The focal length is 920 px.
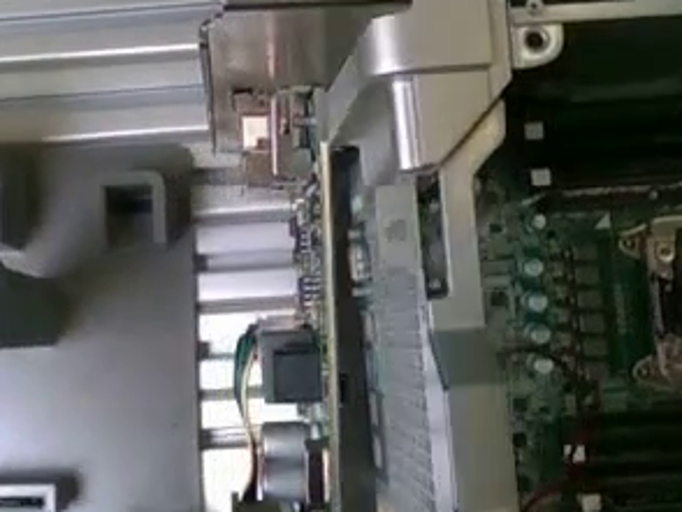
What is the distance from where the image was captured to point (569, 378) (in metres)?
0.412

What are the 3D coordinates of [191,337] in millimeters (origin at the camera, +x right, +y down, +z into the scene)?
(-68, 37, 410)

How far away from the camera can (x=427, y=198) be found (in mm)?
273

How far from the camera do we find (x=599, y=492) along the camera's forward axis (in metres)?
0.395

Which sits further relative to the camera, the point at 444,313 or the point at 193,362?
the point at 193,362

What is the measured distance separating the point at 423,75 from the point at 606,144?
0.182 m

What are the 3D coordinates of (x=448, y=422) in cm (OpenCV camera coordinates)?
(2.8, 4.5, 25.2)

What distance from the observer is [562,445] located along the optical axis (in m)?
0.406

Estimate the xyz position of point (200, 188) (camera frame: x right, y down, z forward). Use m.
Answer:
(-0.066, -0.031, 0.420)

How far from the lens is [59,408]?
0.399 m

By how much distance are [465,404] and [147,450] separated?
0.198 m

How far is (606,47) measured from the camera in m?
0.307

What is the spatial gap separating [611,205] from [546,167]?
1.34 inches

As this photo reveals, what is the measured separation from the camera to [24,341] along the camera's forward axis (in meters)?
0.326

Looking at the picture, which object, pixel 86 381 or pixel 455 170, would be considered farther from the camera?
pixel 86 381

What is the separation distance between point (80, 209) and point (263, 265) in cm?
8.8

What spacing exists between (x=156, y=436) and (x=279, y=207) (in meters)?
0.118

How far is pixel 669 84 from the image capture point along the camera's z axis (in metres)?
0.402

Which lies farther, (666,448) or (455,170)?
(666,448)

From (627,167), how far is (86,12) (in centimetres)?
25.7

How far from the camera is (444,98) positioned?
10.34 inches
